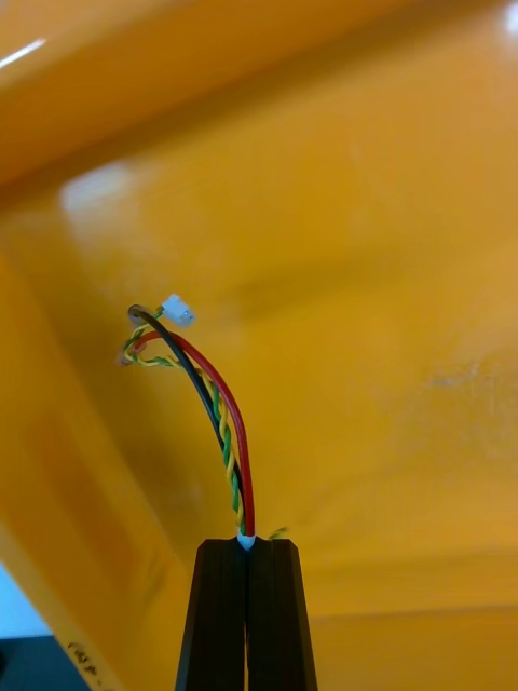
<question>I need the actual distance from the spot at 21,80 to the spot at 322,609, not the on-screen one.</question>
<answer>Just about 27.1 centimetres.</answer>
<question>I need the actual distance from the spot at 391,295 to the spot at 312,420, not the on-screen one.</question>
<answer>Just about 6.5 centimetres.</answer>
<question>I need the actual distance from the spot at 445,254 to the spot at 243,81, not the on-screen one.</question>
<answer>Just about 9.1 centimetres.</answer>
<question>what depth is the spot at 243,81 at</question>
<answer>That's 14.0 centimetres.</answer>
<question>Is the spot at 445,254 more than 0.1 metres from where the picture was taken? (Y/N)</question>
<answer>Y</answer>
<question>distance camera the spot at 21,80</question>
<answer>Maybe 9.8 centimetres.</answer>
